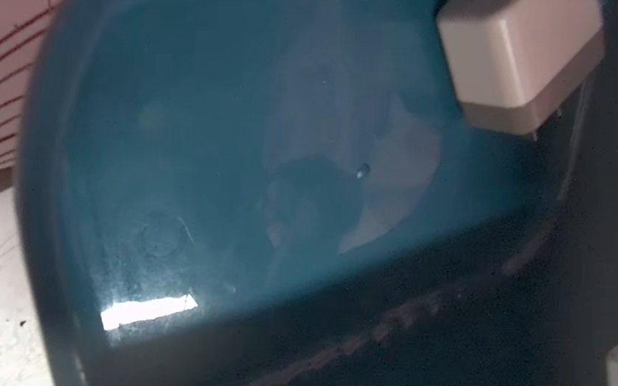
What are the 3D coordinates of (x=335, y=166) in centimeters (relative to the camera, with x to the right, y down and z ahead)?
(0.6, -0.8, 16.8)

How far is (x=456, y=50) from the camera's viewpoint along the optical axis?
17.5 centimetres

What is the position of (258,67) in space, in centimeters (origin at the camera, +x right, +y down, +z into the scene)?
(-1.5, -3.2, 14.3)

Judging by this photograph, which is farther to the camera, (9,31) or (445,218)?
(445,218)

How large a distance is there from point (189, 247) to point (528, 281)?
0.15 meters

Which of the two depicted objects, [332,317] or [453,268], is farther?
[453,268]

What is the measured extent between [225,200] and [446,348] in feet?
0.35

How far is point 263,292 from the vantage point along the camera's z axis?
0.541 feet

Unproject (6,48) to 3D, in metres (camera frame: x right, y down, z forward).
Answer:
(-0.073, -0.034, 0.110)

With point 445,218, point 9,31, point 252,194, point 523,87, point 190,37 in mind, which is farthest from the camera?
point 445,218

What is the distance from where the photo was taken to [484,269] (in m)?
0.23

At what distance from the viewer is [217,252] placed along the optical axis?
151mm

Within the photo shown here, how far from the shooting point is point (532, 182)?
9.09 inches

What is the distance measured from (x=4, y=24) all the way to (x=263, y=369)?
0.13 metres

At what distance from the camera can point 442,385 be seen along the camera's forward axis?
188 mm

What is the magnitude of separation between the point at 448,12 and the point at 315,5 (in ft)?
0.15

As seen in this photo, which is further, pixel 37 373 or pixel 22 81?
pixel 37 373

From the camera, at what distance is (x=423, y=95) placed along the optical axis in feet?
0.60

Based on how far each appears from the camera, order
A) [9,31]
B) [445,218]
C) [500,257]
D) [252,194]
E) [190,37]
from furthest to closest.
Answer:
[500,257], [445,218], [252,194], [190,37], [9,31]

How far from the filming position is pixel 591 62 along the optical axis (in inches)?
7.44

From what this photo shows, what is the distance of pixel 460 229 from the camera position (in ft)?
0.70

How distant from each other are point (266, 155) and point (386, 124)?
44mm

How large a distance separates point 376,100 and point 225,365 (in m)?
0.09
